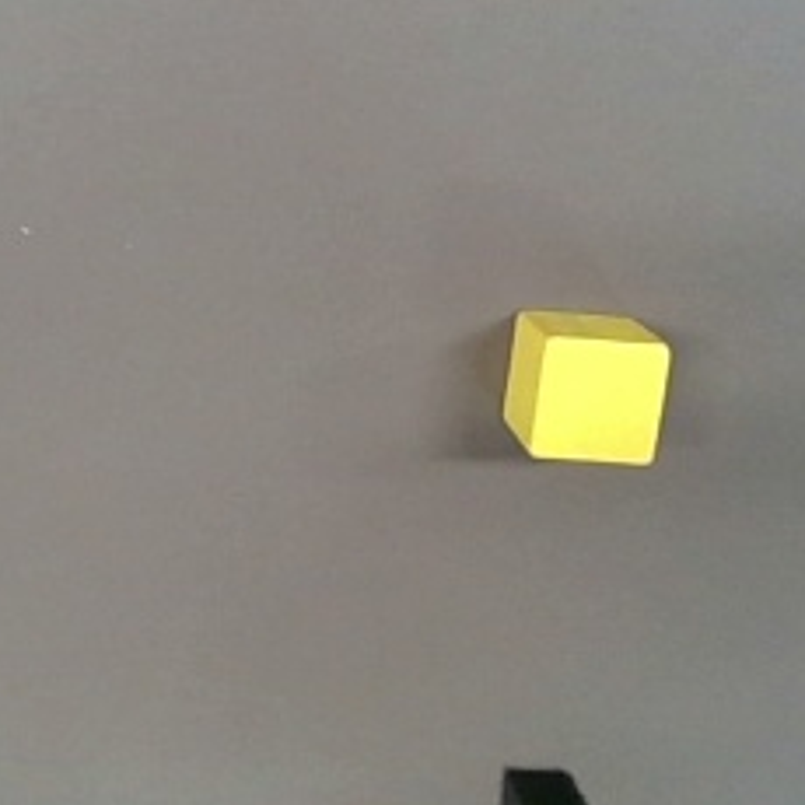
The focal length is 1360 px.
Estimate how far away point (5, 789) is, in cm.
61.4
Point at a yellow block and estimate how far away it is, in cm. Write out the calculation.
Location: (589, 376)
Opposite edges: (580, 460), (593, 318)
Apparent size = √((593 − 580)² + (460 − 318)²) = 143 px
True size ≈ 5.6 cm
Distance = focal length × true size / apparent size = 1360 × 5.6 / 143 = 53.3 cm
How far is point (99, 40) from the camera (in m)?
0.540
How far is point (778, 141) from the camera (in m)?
0.549
